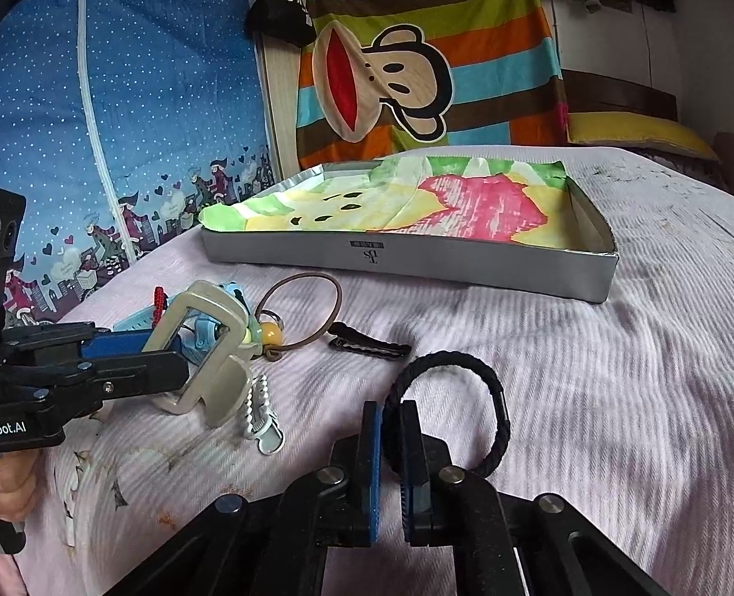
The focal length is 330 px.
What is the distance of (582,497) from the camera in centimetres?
8.3

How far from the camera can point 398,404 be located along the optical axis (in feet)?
0.391

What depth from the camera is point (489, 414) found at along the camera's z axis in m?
0.121

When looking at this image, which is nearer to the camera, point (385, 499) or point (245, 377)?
point (385, 499)

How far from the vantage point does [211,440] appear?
4.71 inches

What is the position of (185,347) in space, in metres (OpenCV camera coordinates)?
(-0.102, 0.026, 0.162)

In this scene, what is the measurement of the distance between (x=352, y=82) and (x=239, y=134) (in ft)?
2.006

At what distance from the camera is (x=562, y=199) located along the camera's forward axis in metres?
0.304

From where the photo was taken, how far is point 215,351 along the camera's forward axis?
135mm

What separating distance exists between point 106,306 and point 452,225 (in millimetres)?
318

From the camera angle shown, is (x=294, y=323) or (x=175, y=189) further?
(x=175, y=189)

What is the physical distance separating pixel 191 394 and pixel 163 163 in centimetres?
95.5

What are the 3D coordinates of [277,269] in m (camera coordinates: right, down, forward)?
(-0.074, -0.025, 0.265)

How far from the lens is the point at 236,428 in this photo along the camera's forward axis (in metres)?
0.126

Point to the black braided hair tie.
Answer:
(453,395)

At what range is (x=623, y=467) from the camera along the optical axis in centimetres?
8.5

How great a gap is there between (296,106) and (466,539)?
5.498 ft

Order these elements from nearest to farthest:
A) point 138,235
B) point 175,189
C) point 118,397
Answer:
point 118,397, point 138,235, point 175,189
